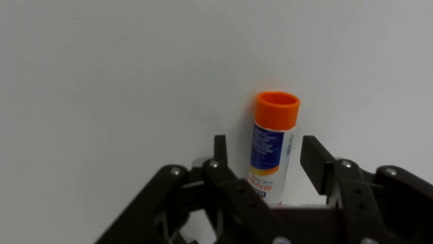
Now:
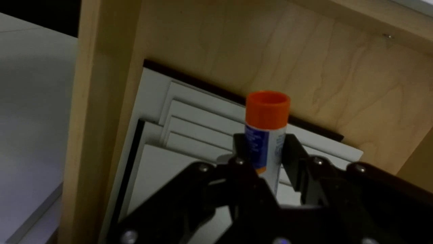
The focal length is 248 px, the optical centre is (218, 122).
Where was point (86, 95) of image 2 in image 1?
out of view
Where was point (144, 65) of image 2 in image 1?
out of view
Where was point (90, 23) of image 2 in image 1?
out of view
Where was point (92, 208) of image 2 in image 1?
out of view
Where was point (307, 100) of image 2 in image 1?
out of view
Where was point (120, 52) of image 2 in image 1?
out of view
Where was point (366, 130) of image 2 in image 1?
out of view
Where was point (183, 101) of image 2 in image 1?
out of view
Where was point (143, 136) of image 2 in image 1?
out of view
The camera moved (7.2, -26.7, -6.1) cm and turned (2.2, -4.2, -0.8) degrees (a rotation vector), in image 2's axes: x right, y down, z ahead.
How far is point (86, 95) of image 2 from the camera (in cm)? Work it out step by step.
In image 1: out of view, so can't triangulate
Estimated depth ≈ 18.5 cm
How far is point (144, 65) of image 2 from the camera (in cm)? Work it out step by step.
In image 1: out of view, so can't triangulate
Estimated depth ≈ 25.2 cm
